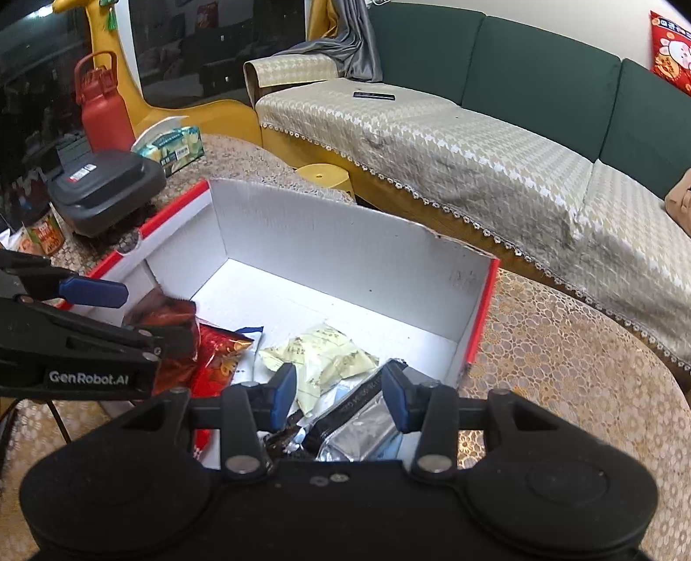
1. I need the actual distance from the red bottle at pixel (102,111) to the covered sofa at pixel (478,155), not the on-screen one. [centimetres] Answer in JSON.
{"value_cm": 87.4}
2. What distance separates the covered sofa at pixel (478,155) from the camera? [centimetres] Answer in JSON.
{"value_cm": 75.8}
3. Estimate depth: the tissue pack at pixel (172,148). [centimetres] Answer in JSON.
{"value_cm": 53.1}
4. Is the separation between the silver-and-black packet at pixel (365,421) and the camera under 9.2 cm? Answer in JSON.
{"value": false}
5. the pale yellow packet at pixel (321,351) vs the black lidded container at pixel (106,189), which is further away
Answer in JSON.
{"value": "black lidded container"}
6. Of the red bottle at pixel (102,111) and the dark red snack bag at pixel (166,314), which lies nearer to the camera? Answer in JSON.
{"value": "dark red snack bag"}
